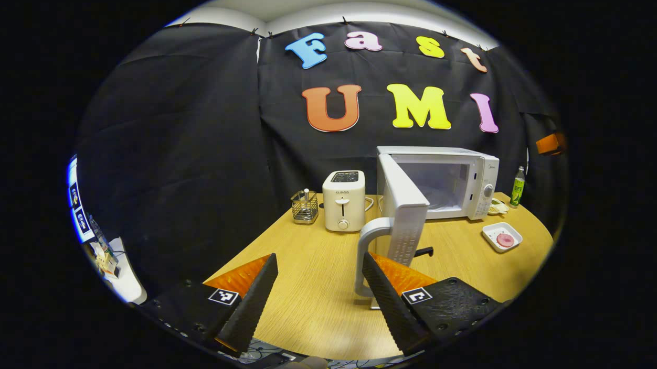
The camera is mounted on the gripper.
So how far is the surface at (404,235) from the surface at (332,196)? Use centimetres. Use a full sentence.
A straight line from the surface at (404,235) to the surface at (332,196) would be 30.6 centimetres long.

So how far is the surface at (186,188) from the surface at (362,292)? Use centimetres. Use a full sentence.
A straight line from the surface at (186,188) to the surface at (362,292) would be 72.1 centimetres long.

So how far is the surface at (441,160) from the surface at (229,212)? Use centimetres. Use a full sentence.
A straight line from the surface at (441,160) to the surface at (229,212) would be 85.2 centimetres long.

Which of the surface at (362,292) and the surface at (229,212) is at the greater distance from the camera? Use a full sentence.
As for the surface at (362,292) and the surface at (229,212), the farther away is the surface at (229,212).

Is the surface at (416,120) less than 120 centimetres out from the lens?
yes

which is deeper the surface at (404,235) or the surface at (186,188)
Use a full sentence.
Checking the surface at (404,235) against the surface at (186,188), the farther from the camera turns out to be the surface at (186,188).

